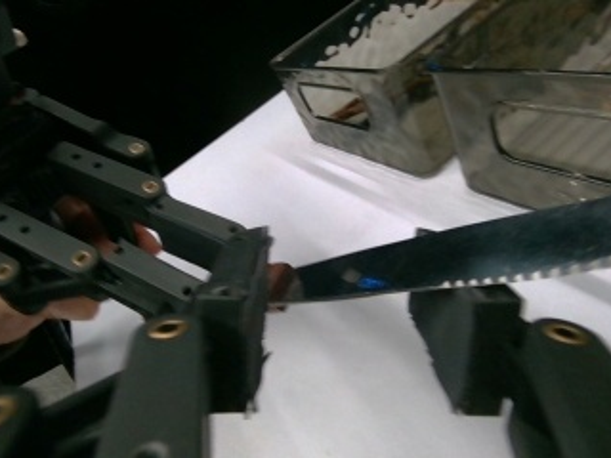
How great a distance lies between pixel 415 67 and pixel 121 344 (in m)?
0.26

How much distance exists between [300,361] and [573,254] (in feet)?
0.52

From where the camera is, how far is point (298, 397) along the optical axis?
0.19 m

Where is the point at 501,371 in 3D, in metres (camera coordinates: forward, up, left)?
(0.067, -0.023, -0.032)

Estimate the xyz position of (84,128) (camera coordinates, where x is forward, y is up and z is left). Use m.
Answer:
(0.161, 0.039, 0.087)

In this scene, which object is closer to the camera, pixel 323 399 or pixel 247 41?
pixel 323 399

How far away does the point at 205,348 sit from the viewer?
2.87 inches

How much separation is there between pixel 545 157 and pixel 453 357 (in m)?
0.20

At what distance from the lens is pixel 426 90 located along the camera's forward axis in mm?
232

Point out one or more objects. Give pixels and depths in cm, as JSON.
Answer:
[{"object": "blade", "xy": [506, 250], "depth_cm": 6.3}]

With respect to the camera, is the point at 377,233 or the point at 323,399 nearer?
the point at 323,399

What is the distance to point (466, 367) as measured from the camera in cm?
6.8

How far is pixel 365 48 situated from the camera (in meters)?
0.38

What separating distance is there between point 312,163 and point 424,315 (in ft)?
0.91

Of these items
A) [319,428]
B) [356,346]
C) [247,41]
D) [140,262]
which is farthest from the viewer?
[247,41]

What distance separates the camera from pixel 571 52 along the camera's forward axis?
0.818ft

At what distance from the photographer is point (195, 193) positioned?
41.9 centimetres

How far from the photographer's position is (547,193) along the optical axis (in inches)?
7.40
